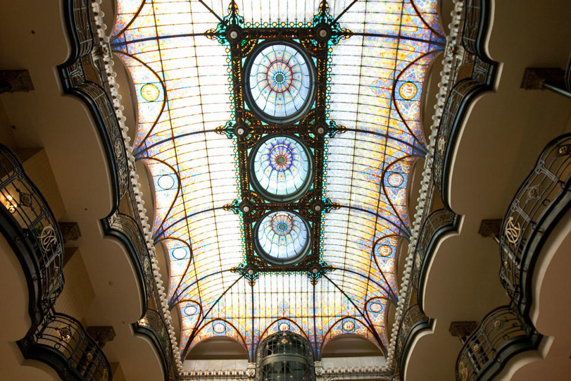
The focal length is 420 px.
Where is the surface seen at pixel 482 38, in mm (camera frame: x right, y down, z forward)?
(4978, -3822, 10570)

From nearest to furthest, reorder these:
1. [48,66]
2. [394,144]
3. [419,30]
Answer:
[48,66], [419,30], [394,144]

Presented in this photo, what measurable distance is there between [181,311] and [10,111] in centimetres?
1413

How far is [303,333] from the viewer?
23016mm

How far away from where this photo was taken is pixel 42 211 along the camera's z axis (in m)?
10.6

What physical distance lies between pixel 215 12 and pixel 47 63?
21.0 ft

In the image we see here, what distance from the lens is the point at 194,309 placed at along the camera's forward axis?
2278 centimetres

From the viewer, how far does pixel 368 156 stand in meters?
18.4

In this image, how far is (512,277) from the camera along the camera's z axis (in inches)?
430

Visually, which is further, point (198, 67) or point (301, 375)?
point (301, 375)

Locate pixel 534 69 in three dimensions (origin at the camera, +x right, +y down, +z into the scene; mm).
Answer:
(6373, -3099, 10719)

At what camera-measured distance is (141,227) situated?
1619 cm

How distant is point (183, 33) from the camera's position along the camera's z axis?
1512 centimetres

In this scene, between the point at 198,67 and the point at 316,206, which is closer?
the point at 198,67

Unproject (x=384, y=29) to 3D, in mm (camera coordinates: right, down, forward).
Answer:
(3592, -5836, 15188)

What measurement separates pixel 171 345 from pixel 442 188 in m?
14.3

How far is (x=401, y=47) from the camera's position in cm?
1541

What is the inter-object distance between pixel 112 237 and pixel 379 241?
40.4 feet

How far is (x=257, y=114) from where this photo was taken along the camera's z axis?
684 inches

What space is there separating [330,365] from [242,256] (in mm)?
7174

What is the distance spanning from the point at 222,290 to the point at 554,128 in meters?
17.4

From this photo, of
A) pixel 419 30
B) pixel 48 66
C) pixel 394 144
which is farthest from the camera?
pixel 394 144

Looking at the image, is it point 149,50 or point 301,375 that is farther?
point 301,375
